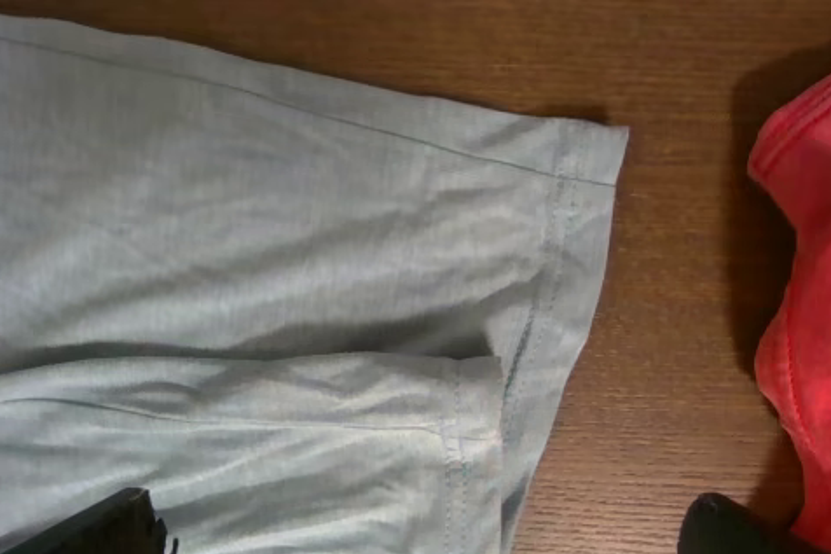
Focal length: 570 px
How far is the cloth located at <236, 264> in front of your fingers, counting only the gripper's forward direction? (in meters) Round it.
Approx. 0.12 meters.
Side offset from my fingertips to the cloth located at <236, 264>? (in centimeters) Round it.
7 centimeters left.
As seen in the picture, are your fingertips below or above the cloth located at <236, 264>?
Below.
